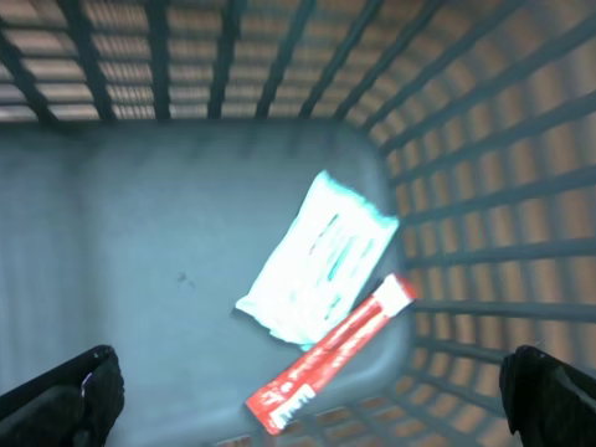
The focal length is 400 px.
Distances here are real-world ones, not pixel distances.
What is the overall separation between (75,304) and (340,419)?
19.7 cm

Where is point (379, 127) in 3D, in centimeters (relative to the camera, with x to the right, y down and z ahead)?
(6.9, -8.1, 33.7)

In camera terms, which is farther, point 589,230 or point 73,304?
point 73,304

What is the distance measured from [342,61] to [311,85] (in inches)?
1.18

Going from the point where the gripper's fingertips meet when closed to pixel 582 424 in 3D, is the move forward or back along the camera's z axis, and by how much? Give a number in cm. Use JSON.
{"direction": "back", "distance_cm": 2.6}

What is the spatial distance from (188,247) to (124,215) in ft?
0.158

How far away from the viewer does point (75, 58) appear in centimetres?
22.3

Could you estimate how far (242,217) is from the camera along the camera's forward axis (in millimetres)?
308

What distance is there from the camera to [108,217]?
0.282m

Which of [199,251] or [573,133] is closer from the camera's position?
[573,133]

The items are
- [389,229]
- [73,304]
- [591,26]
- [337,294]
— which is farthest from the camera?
[389,229]

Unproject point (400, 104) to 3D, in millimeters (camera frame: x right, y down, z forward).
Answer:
(79, -91, 307)

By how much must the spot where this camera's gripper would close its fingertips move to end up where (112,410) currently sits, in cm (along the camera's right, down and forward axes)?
(-4.6, 0.9, -0.1)

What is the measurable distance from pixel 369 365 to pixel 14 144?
297 millimetres

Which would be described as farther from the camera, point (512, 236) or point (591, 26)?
point (512, 236)

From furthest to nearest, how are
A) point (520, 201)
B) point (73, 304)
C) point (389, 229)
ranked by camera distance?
point (389, 229) > point (73, 304) > point (520, 201)

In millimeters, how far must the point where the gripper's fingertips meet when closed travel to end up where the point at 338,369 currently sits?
219

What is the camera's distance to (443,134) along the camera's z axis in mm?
286

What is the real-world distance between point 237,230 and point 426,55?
179 mm

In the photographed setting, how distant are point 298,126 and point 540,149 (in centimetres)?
18.0

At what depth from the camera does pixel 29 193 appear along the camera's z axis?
0.889 feet

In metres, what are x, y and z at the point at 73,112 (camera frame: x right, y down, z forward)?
(-0.148, -0.074, 0.273)

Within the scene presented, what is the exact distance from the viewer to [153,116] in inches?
11.54

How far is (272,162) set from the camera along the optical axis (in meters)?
0.321

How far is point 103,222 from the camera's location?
0.922ft

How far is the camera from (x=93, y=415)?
3.40 inches

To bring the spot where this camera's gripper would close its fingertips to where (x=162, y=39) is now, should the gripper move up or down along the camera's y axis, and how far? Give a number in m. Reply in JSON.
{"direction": "up", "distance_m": 0.133}
